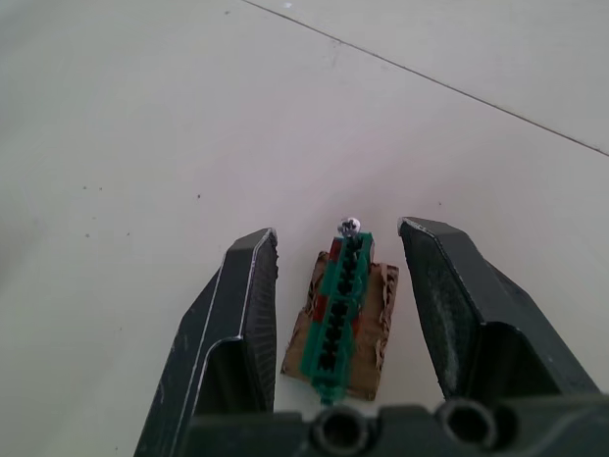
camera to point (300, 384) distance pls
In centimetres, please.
Roughly 11.0 centimetres.
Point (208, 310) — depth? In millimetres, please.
Roughly 68 millimetres.
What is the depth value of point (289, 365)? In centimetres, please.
Roughly 10.7 centimetres.
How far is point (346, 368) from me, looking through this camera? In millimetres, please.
Roughly 97 millimetres.
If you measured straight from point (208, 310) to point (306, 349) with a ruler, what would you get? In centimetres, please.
Roughly 3.1 centimetres.
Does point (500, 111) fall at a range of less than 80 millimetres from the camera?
No.
